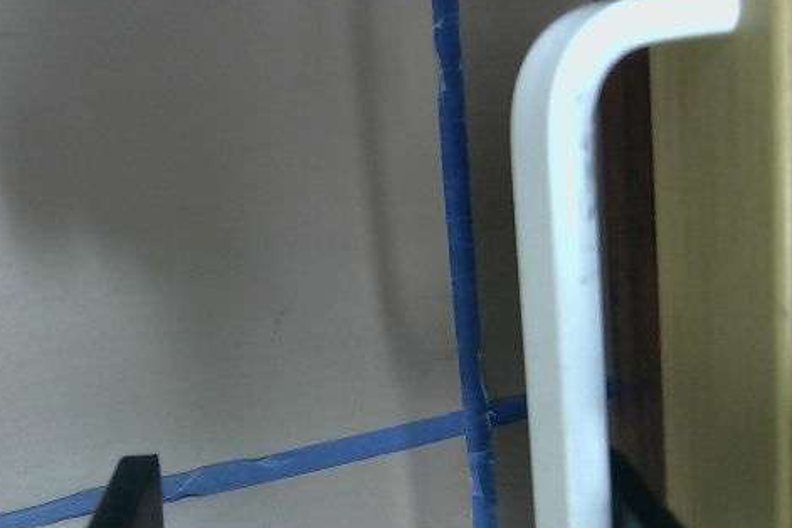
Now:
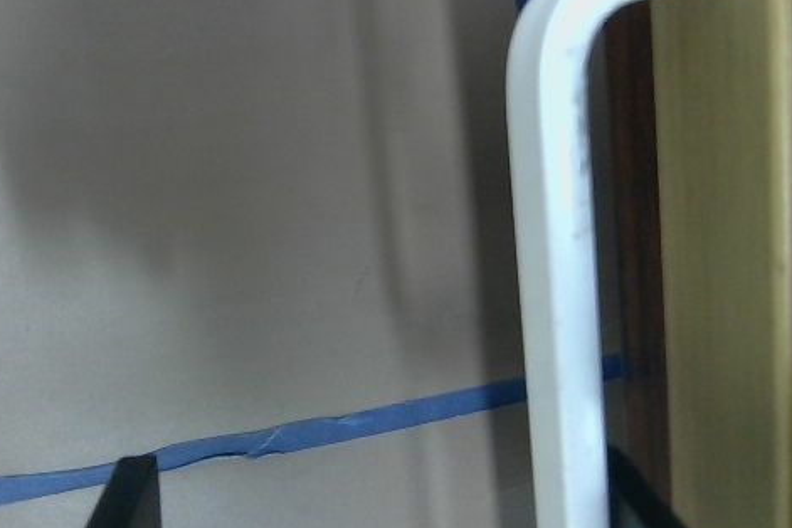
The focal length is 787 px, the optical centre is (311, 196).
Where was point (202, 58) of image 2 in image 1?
[113, 101]
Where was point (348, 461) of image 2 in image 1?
[268, 503]
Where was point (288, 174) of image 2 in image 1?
[202, 216]
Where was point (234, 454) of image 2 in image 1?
hidden
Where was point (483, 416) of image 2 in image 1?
[403, 456]
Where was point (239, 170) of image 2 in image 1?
[152, 213]
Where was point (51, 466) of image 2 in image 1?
out of view
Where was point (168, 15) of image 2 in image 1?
[78, 59]
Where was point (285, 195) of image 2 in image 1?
[199, 238]
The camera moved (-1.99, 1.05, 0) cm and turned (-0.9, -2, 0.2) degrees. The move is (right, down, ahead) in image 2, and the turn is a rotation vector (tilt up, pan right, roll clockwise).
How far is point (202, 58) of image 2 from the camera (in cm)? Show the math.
Match in image 1: (113, 101)
Lens distortion: small
With the camera's turn undone = (113, 101) rotated by (0.9, 2, -0.2) degrees = (141, 90)
Shift in x = 141 - 202 = -61 px
Pixels from centre = 141 - 311 = -170 px
Depth = (focal length · move right - pixels from centre · move ahead) / shift = (787 · (-1.99) - (-170) · 0) / (-61) = (-1566.13 - 0) / (-61) = -1566.13 / (-61) = 25.7 cm
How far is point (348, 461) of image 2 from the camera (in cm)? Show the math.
Match in image 1: (268, 503)
Lens distortion: small
With the camera's turn undone = (268, 503) rotated by (0.9, 2, -0.2) degrees = (297, 489)
Shift in x = 297 - 348 = -51 px
Pixels from centre = 297 - 311 = -14 px
Depth = (focal length · move right - pixels from centre · move ahead) / shift = (787 · (-1.99) - (-14) · 0) / (-51) = (-1566.13 - 0) / (-51) = -1566.13 / (-51) = 30.7 cm
